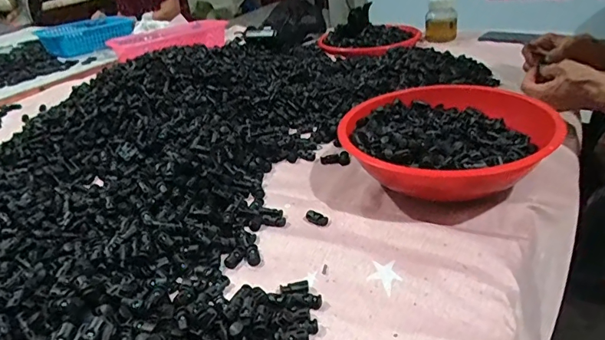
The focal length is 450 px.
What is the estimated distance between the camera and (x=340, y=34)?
3.483 feet

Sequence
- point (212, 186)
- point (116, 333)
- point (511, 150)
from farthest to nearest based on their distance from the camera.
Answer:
point (212, 186)
point (511, 150)
point (116, 333)

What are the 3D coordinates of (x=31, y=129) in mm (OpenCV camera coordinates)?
(-459, -69, 765)

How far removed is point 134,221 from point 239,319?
0.207 m

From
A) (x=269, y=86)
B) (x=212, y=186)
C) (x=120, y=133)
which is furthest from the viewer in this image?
(x=269, y=86)

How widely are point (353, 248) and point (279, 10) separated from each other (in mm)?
927

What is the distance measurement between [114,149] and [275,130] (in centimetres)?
24.9

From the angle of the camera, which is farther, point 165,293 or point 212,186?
point 212,186

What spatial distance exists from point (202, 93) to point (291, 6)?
621 mm

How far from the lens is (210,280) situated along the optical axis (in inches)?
17.81

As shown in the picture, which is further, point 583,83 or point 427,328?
point 583,83

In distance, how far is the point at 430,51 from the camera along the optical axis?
82.6cm

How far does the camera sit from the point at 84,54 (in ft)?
4.353

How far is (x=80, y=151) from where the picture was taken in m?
0.714

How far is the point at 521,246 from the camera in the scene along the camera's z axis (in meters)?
0.444

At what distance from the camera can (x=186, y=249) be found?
1.578 ft

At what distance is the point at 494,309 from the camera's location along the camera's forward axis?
15.12 inches

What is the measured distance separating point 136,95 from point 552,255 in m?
0.640

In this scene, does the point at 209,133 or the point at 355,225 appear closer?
the point at 355,225

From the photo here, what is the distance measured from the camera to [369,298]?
0.414m

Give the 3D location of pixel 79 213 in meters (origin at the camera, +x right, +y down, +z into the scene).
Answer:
(-0.270, 0.053, 0.546)

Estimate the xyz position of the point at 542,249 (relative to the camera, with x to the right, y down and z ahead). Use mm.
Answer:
(257, 85, 485)

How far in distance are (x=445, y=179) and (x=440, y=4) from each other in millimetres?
709
